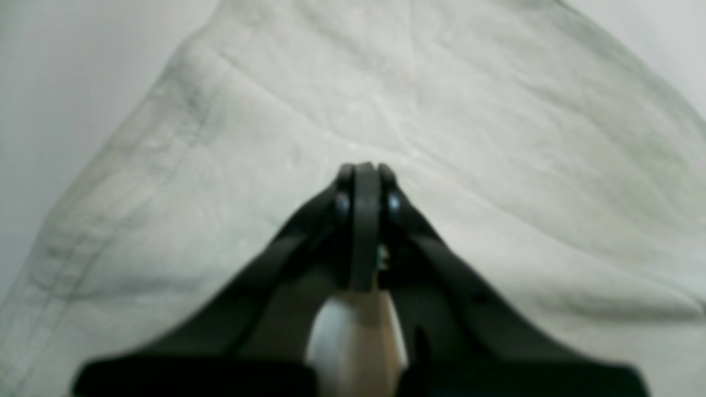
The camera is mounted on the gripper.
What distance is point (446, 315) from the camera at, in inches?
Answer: 2.6in
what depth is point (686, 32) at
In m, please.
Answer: 0.152m
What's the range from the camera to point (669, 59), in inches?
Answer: 6.0in
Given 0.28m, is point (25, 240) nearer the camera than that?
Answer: yes
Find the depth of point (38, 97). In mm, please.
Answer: 112mm
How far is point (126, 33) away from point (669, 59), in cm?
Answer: 26.3cm
